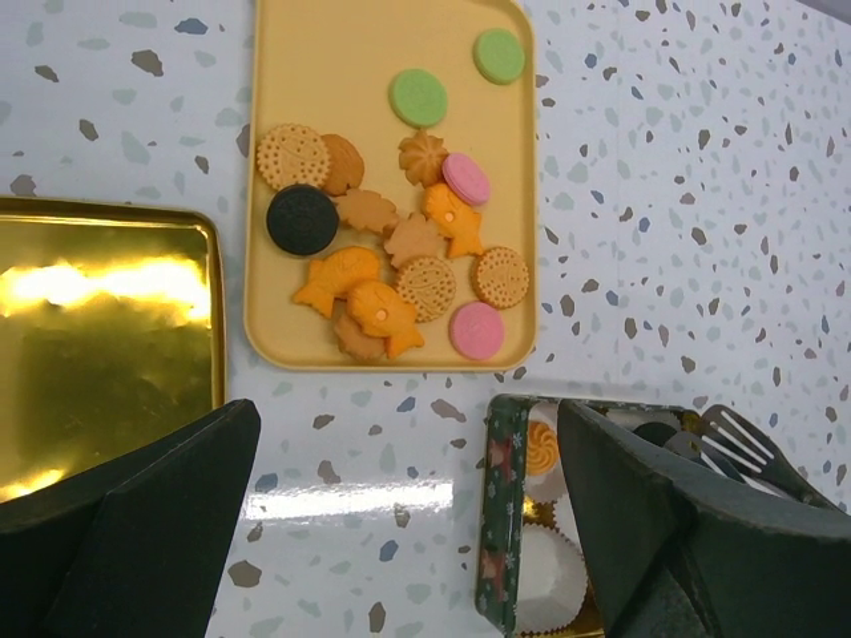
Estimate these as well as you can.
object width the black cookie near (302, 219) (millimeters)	45
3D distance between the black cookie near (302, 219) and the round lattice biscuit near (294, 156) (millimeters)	44
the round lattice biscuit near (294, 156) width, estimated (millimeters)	46
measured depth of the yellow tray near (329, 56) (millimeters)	374
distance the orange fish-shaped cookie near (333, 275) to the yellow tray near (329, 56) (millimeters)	164
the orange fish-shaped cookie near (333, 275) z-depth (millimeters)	347
